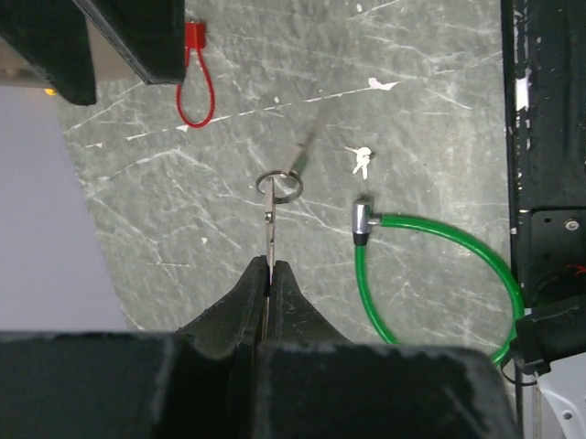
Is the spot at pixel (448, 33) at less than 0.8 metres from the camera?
Yes.
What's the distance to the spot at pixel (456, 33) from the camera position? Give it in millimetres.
Roughly 394 millimetres.
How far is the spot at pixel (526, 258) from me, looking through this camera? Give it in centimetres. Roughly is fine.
Roughly 42 centimetres.
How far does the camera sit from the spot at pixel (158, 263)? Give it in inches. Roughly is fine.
Roughly 28 inches.
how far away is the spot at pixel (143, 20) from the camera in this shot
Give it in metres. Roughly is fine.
Roughly 0.11 metres.
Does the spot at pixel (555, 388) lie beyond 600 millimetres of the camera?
No.
